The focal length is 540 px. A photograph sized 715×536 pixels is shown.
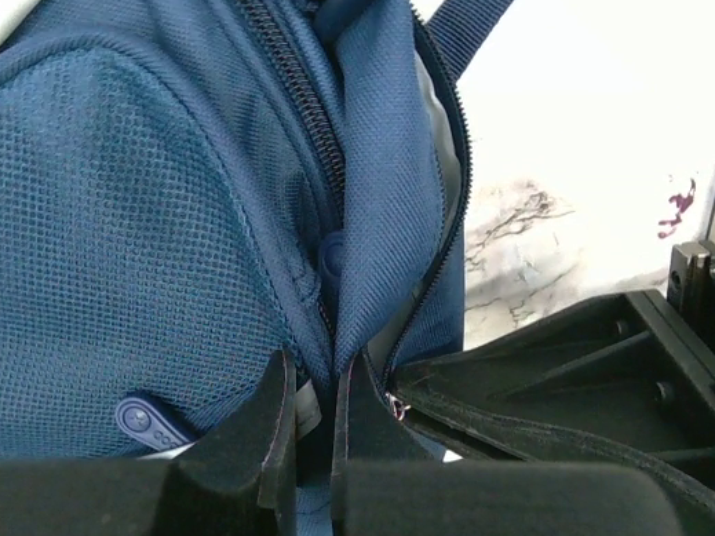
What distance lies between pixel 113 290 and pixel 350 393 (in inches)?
3.41

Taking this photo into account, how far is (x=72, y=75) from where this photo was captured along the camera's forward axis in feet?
0.48

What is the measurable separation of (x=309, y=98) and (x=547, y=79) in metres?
0.09

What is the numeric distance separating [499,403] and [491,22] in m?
0.12

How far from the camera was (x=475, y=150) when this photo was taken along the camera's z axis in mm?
206

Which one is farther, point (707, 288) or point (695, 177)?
point (695, 177)

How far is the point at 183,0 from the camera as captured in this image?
153mm

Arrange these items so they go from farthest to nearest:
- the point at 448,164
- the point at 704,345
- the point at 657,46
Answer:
the point at 657,46
the point at 448,164
the point at 704,345

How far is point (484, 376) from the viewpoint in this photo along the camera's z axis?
0.17 meters

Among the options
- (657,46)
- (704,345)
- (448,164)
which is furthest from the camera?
(657,46)

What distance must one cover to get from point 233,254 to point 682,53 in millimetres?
173

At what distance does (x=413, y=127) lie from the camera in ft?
0.46

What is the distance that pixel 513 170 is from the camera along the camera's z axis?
20.9 centimetres

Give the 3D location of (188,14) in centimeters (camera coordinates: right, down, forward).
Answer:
(-4.7, -7.0, 15.2)

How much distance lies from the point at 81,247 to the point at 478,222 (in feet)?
0.47

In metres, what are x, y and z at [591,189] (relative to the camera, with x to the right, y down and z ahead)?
(0.092, -0.031, 0.214)

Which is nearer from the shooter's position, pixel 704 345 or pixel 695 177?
pixel 704 345

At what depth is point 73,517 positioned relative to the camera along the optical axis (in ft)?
0.10

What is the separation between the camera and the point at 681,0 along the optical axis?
189 millimetres

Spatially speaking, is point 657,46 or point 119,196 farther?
point 657,46

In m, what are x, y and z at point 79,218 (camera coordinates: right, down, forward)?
(-0.079, -0.014, 0.153)

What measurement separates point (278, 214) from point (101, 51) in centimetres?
6.4

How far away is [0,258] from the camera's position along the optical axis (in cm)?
15.6
